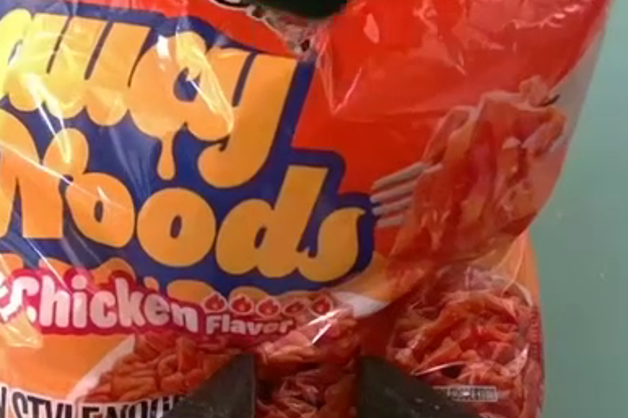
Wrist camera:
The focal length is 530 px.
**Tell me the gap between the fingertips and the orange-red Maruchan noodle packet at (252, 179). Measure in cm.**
4.5 cm

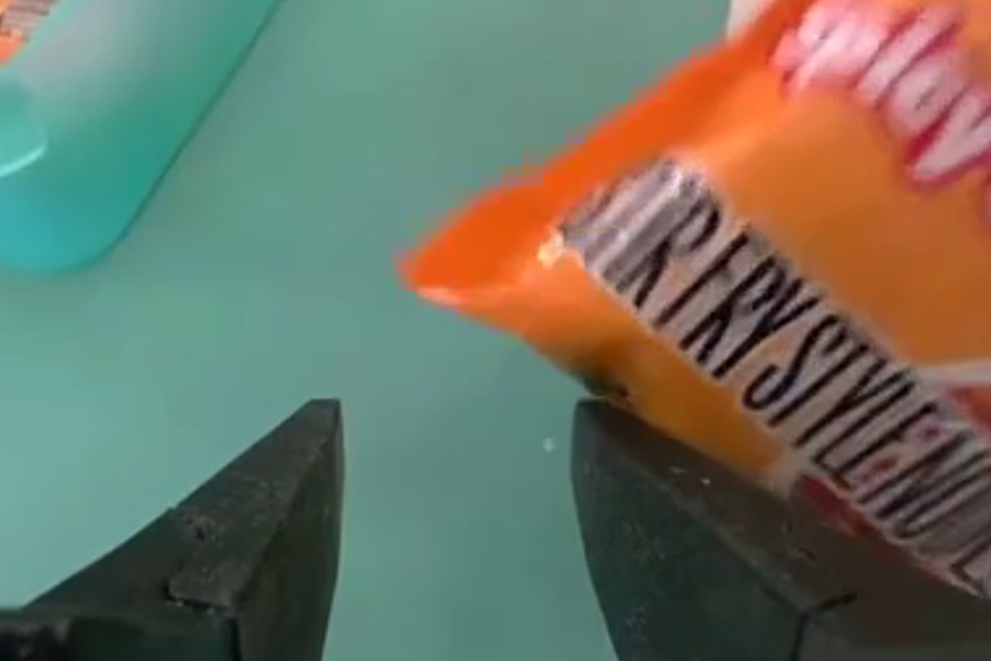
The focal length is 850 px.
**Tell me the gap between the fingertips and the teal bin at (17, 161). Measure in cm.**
9.6 cm

